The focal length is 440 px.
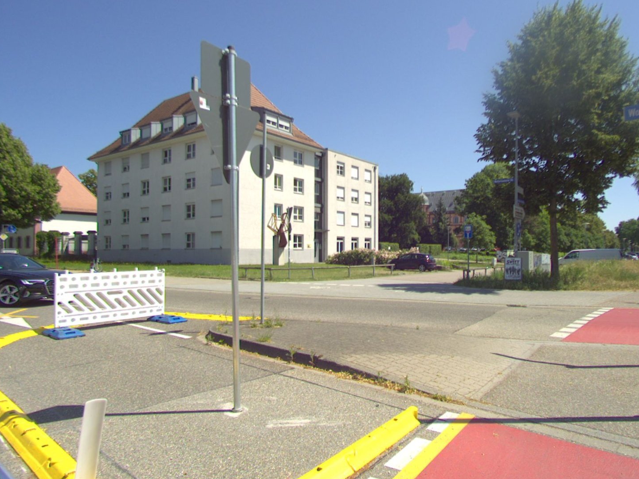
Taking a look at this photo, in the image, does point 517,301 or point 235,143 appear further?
point 517,301

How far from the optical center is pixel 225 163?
38.1m

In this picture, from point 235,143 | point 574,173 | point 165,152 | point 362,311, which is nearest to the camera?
point 235,143

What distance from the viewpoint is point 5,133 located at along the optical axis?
35460 mm

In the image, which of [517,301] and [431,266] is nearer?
[517,301]

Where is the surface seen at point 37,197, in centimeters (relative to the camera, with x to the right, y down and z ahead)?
(-2172, -315, 3507)

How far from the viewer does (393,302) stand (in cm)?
1250

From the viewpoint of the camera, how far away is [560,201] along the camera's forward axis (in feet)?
64.2

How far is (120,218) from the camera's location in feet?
159

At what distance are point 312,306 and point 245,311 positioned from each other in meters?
2.04

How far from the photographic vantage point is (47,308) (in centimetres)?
1202

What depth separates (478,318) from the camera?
9.36 metres

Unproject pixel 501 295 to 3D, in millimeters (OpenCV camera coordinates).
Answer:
(6144, 1832, 14656)

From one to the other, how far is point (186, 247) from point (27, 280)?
2952 centimetres

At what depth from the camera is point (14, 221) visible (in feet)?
114

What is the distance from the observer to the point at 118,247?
4861 cm

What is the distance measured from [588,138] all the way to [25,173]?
122 ft

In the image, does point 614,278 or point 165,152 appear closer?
point 614,278

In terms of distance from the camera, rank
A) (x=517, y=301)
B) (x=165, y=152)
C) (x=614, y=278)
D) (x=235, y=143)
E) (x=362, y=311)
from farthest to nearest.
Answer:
(x=165, y=152) → (x=614, y=278) → (x=517, y=301) → (x=362, y=311) → (x=235, y=143)

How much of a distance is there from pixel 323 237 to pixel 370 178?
11280 mm

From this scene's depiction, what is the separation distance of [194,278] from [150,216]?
73.1ft

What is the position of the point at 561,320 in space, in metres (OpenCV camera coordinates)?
(5.17, 1.68, 9.23)

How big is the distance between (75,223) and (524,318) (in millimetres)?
69667
